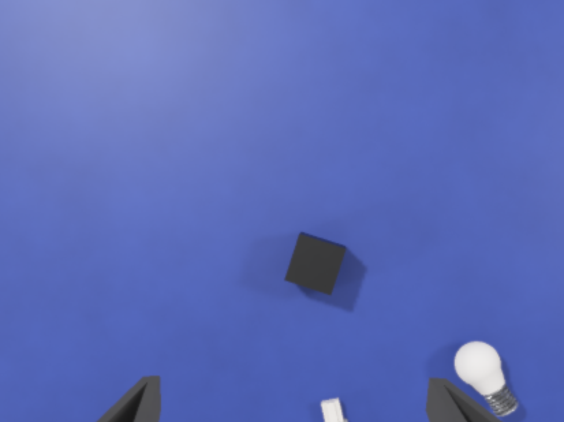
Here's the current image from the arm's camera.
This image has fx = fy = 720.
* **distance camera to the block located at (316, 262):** 17.8 inches.
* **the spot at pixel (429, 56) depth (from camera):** 18.8 inches.
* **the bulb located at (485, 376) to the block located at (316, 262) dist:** 5.0 inches.
